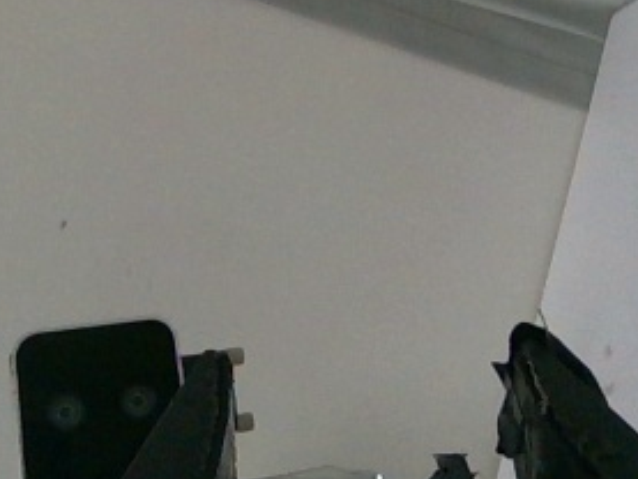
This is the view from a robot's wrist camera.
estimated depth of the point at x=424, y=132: 84.7 centimeters
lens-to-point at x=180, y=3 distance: 81.0 centimeters
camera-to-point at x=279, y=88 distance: 82.6 centimeters
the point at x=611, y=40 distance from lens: 85.8 centimeters
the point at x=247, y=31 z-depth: 82.0 centimeters
